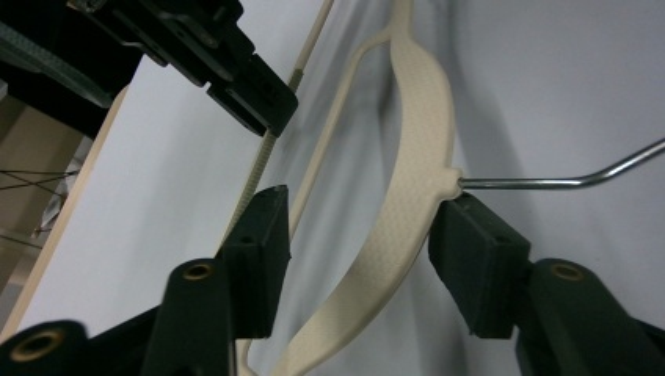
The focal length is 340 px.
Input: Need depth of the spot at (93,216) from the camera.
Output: Approximately 314 mm.
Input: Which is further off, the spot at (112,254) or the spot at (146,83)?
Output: The spot at (146,83).
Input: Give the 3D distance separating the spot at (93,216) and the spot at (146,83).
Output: Approximately 182 mm.
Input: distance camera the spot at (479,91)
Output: Approximately 161 mm.
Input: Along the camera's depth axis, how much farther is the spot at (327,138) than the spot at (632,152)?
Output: Approximately 78 mm.
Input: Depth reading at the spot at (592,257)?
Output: Approximately 109 mm.
